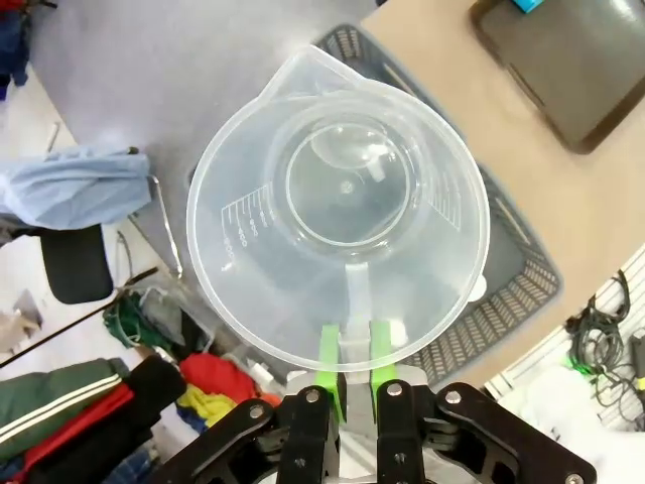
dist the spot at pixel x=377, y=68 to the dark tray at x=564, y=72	309mm.
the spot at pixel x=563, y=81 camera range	449mm.
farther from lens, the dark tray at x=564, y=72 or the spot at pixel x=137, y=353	The spot at pixel x=137, y=353.
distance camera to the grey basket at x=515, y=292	500mm.
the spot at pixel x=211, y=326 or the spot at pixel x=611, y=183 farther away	The spot at pixel x=211, y=326.
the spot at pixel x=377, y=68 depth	463mm.
